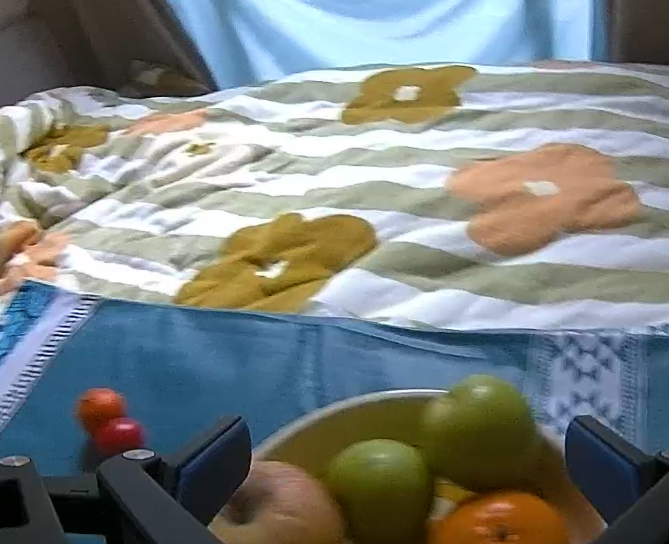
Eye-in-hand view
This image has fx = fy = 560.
Q1. If you stretched a string from the spot at [216, 449] straight to the spot at [633, 24], how long would it be?
A1. 137.5 cm.

Q2. Let me know the depth of the spot at [2, 320].
A2. 52.5 cm.

Q3. Find the distance between the spot at [287, 193] and the camera.
A3. 96.9 cm.

Q4. What's the z-distance of the spot at [27, 256] from the camera?
A4. 105.9 cm.

Q5. The spot at [415, 32] is how far from the camera?
A5. 147.5 cm.

Q6. The spot at [2, 320] to the spot at [287, 193], how far?
A6. 55.1 cm.

Q7. Distance of the spot at [27, 256] relative to the spot at [415, 32]?
A7. 113.8 cm.

Q8. Which sits further from the lens, the spot at [595, 212] or the spot at [216, 449]?
A8. The spot at [595, 212].

